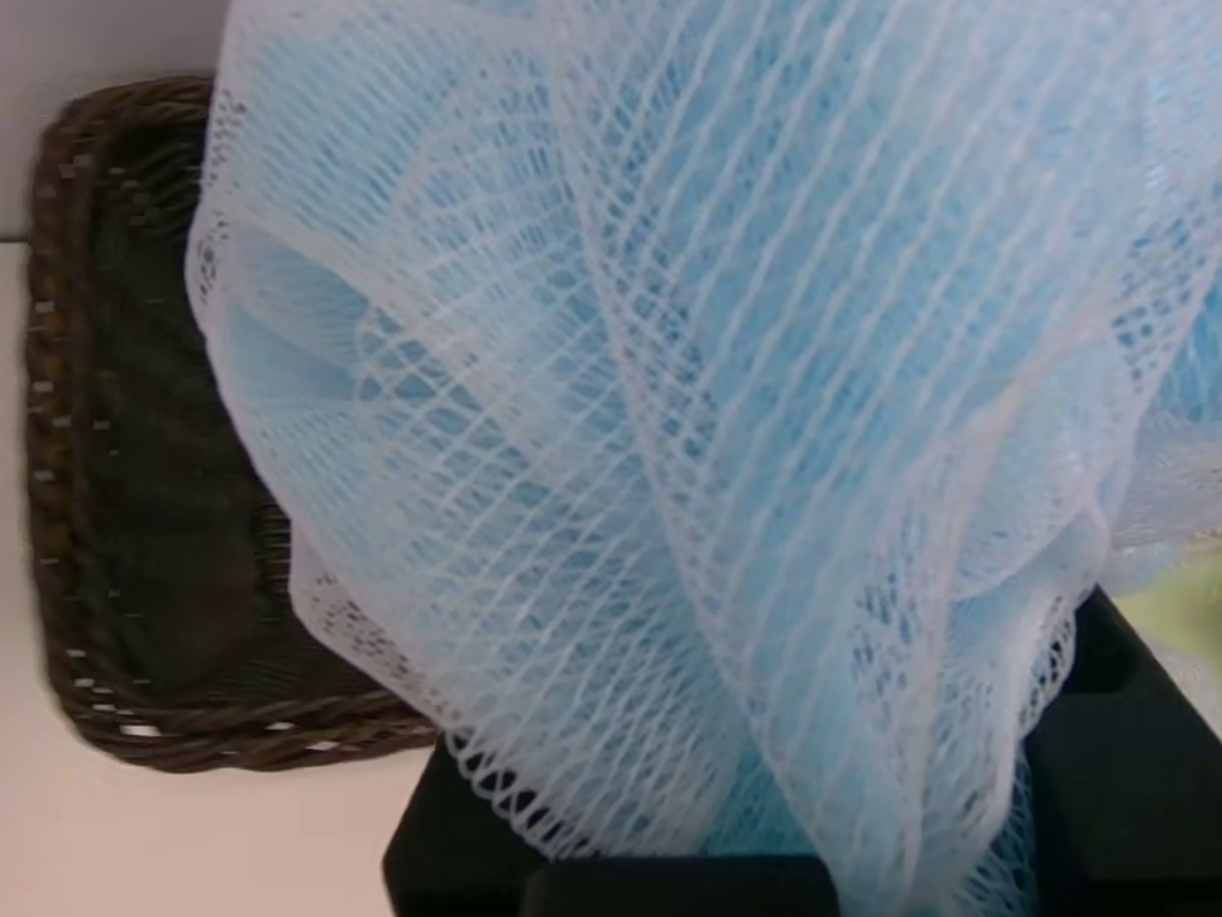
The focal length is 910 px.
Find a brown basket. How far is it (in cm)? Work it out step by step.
Position in the image: (201, 687)
Edge pixels: (43, 135), (264, 769)
Size in the image = sqrt((264 - 43)^2 + (769 - 135)^2) = 671 px
True size: about 19.0 cm
Distance from the camera = focal length * true size / size in the image = 910 * 19.0 / 671 = 25.8 cm
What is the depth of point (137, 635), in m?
0.245
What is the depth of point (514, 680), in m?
0.065
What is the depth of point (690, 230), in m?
0.060
